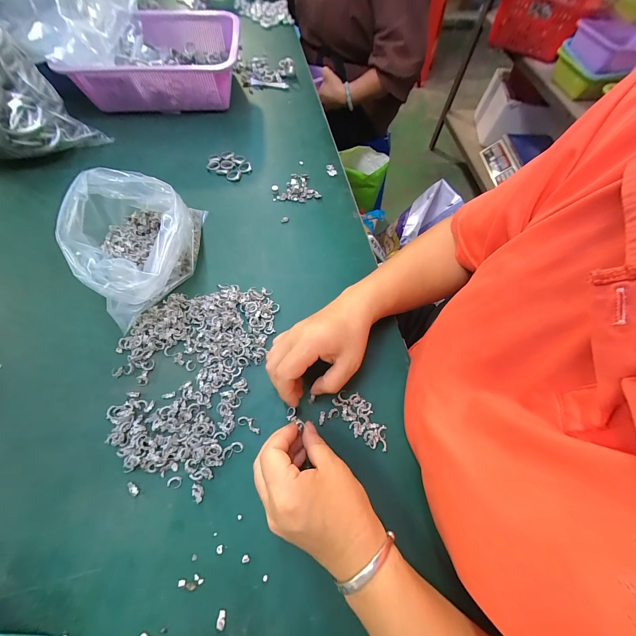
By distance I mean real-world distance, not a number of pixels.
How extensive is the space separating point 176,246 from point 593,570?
38.5 centimetres

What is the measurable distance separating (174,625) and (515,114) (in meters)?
1.567

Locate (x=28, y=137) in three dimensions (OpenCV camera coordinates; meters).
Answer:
(-0.436, -0.271, 0.411)

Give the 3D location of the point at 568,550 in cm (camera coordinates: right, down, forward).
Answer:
(11.6, 10.8, 12.7)

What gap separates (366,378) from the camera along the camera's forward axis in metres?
0.313

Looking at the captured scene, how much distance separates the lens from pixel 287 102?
1.711ft

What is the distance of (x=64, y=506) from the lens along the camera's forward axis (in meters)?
0.255

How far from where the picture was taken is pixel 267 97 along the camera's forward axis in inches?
21.24

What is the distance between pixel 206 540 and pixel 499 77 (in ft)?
5.284

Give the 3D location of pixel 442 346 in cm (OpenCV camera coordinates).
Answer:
(11.4, 2.6, 25.1)

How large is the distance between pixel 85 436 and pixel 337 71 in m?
0.877

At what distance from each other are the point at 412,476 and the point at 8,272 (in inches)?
22.27

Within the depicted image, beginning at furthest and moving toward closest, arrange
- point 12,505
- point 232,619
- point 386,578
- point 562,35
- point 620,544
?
point 562,35, point 12,505, point 232,619, point 386,578, point 620,544

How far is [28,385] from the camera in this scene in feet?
0.989

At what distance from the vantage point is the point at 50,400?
0.970ft

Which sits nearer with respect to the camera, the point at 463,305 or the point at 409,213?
the point at 463,305

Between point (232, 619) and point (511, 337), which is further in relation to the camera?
point (232, 619)

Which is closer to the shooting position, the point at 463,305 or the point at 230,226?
the point at 463,305

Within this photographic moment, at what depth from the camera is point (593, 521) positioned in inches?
4.87

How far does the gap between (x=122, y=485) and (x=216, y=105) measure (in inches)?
24.43

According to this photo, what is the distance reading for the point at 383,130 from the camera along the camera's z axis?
0.897m

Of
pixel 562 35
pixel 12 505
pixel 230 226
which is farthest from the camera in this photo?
pixel 562 35

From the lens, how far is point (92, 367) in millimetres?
311
